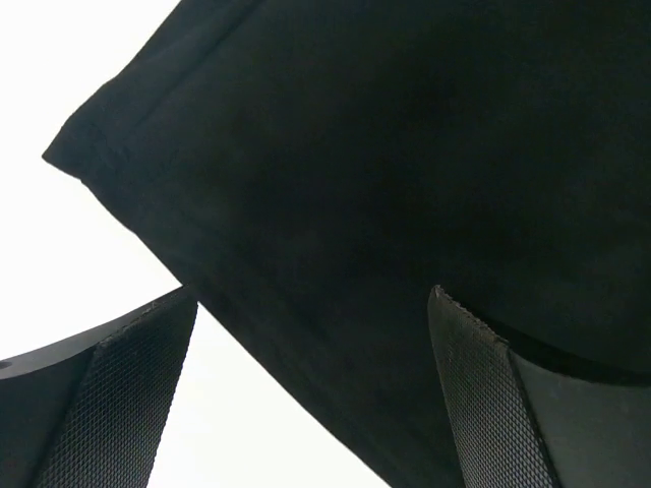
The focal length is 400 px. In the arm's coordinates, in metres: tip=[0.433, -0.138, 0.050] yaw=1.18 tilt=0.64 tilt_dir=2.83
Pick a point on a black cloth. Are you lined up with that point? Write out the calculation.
Black cloth: pixel (321, 162)
Spot straight below the gripper: (317, 265)
Offset right in the picture: about 0.002 m
Offset up in the picture: about 0.046 m
Picture right, in the arm's axes = (cos(yaw), sin(yaw)) = (cos(1.18), sin(1.18)) = (0.381, 0.925)
Picture up, in the arm's axes = (-sin(yaw), cos(yaw)) = (-0.925, 0.381)
Move = offset right * picture right + offset up * picture up = 0.002 * (0.381, 0.925) + 0.046 * (-0.925, 0.381) = (-0.042, 0.019) m
New position = tip + move = (0.433, -0.138) + (-0.042, 0.019) = (0.391, -0.119) m
Distance to move = sqrt((-0.042)^2 + 0.019^2) = 0.046 m
Lined up (within 0.02 m)? 0.046 >= 0.02, so no
